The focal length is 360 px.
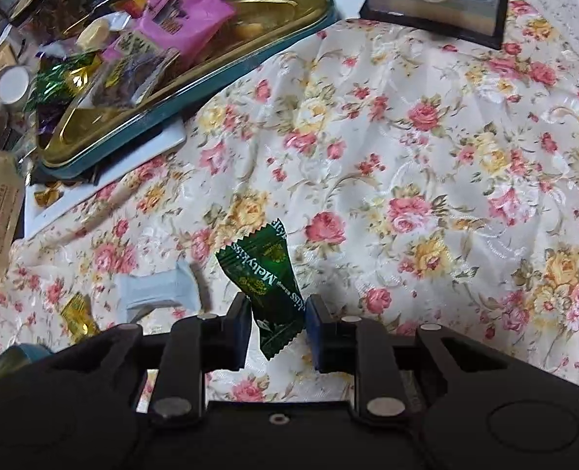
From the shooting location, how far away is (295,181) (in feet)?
0.83

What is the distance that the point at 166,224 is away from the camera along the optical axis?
28.3 cm

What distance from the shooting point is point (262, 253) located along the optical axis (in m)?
0.14

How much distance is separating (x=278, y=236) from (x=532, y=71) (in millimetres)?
239

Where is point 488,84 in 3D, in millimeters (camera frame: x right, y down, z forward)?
(146, -108, 221)

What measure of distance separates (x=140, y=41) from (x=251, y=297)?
9.44 inches

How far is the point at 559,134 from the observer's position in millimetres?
200

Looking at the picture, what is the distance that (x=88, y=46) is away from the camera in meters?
0.27

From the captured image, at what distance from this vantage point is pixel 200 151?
278 millimetres

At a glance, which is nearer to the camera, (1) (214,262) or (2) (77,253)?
(1) (214,262)

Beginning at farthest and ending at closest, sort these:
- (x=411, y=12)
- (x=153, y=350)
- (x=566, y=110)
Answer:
1. (x=411, y=12)
2. (x=566, y=110)
3. (x=153, y=350)

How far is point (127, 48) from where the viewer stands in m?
0.26

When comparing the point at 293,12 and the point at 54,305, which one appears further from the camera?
the point at 54,305

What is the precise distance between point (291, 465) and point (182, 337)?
1.97 inches

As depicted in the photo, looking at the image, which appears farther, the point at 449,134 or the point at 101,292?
the point at 101,292

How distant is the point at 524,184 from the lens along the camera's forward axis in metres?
0.20

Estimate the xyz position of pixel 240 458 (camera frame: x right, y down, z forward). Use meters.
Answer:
(-0.007, 0.034, 0.048)

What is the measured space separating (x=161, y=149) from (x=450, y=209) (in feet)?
0.74

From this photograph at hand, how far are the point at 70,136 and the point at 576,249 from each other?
0.40 meters

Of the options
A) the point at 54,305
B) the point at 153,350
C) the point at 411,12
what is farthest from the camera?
the point at 54,305

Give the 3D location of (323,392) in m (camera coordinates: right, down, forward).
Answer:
(0.021, 0.099, 0.213)

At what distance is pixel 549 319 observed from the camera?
0.18 meters

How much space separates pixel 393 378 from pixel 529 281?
17.5 cm
